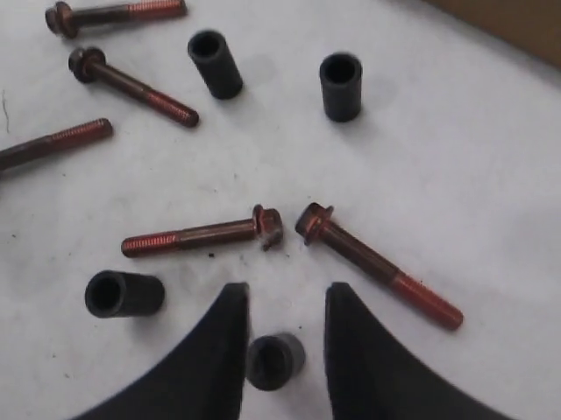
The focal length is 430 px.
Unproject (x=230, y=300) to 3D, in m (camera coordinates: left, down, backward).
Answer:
(0.013, 0.025, -0.098)

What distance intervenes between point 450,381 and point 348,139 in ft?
0.334

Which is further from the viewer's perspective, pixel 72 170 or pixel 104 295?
pixel 72 170

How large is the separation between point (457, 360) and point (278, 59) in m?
0.147

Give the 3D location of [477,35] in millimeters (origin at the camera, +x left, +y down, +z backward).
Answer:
(-84, -69, -190)

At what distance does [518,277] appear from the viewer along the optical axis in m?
0.163

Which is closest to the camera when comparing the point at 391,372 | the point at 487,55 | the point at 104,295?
the point at 391,372

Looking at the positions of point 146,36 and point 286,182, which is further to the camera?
point 146,36

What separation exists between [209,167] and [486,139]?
0.390 ft

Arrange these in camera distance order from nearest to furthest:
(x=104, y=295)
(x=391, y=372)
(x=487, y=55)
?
1. (x=391, y=372)
2. (x=104, y=295)
3. (x=487, y=55)

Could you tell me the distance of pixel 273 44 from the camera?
0.664 ft

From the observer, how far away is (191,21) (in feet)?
0.695

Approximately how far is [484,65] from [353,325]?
0.147m

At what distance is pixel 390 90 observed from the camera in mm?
189

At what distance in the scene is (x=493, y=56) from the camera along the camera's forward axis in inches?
7.36

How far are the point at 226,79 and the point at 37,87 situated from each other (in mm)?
102

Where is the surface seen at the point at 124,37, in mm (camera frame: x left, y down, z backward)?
(81, -77, -215)

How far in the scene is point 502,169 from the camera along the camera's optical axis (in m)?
0.174

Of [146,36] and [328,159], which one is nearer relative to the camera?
[328,159]

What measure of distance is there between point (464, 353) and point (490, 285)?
2.7 centimetres

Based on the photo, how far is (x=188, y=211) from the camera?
7.35 inches

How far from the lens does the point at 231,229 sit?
0.571 ft

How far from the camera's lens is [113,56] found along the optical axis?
0.696ft
